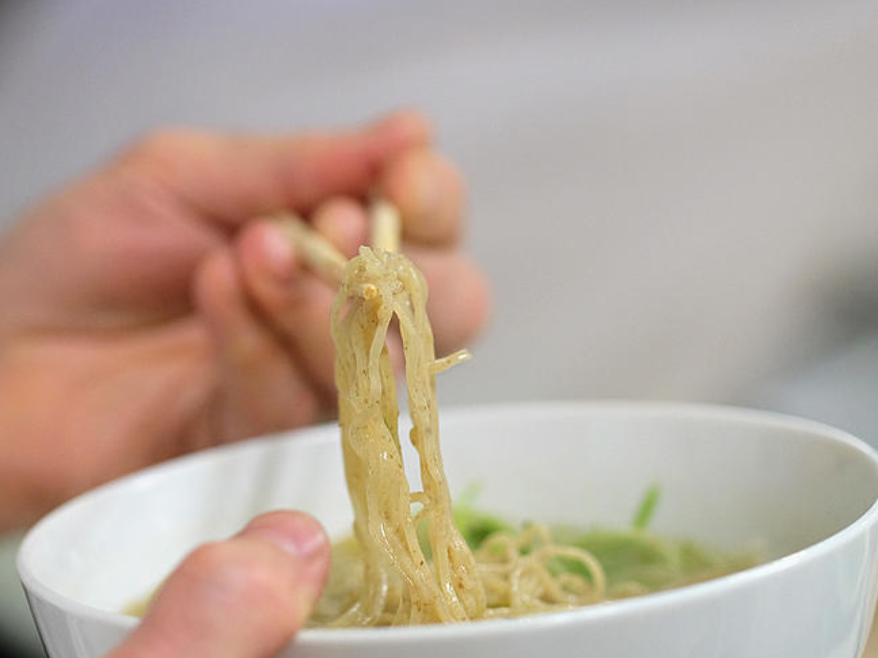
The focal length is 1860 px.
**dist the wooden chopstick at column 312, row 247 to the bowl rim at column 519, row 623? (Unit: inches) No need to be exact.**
Close to 6 in.

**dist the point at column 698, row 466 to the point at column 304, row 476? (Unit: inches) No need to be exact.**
Close to 3 in.

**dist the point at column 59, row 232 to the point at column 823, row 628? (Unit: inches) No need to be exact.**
Close to 10 in.

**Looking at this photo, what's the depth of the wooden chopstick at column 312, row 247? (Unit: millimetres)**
I'd estimate 404 mm.

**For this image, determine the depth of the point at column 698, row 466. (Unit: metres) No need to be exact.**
0.35 m, roughly.

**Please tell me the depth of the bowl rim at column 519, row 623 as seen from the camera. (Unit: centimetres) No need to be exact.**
Somewhere near 26 cm.

